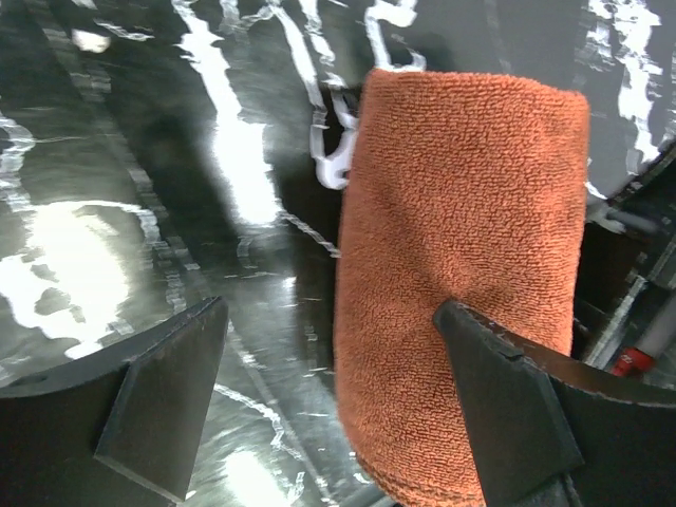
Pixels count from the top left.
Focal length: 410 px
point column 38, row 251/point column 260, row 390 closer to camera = point column 38, row 251
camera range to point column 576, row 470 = 70 mm
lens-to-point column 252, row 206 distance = 175 mm
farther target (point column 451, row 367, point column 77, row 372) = point column 451, row 367
